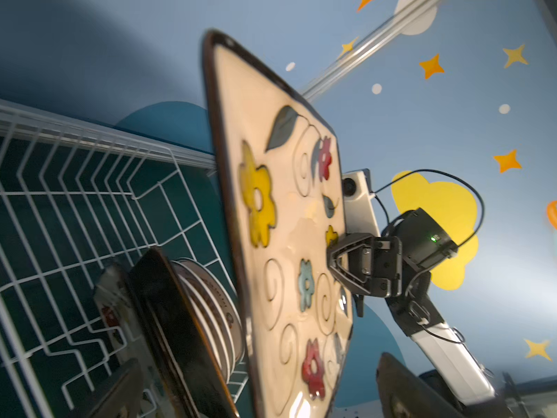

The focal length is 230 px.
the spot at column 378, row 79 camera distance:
76.2 centimeters
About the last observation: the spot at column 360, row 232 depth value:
27.2 centimeters
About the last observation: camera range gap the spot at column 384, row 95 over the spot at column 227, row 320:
46.6 centimeters
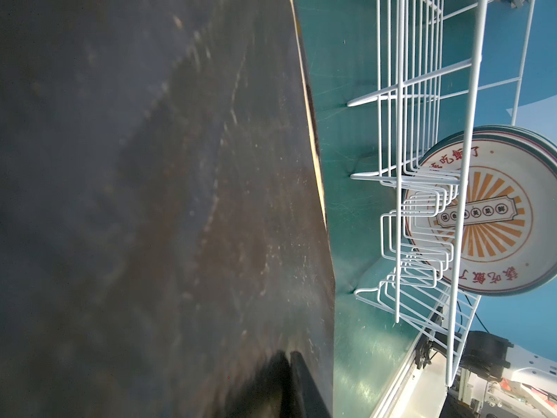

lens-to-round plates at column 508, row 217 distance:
31.1 centimeters
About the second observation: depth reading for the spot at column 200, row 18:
6.5 centimeters
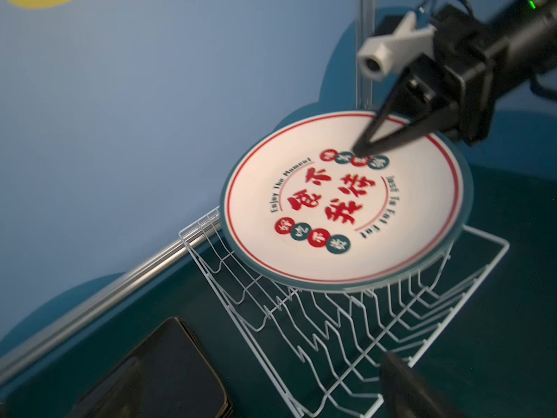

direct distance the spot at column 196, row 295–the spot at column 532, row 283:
57.4 centimeters
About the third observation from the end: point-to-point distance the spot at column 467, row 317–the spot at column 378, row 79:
71.3 centimeters
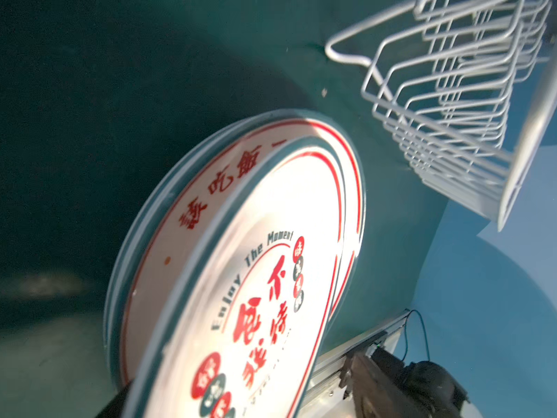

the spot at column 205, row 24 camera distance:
10.8 centimeters
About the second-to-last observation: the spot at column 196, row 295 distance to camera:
47.8 centimeters
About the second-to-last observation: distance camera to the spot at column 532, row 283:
38.2 centimeters
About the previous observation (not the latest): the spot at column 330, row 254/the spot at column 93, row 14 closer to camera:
The spot at column 330, row 254
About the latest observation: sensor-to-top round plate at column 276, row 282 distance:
14.2 centimeters
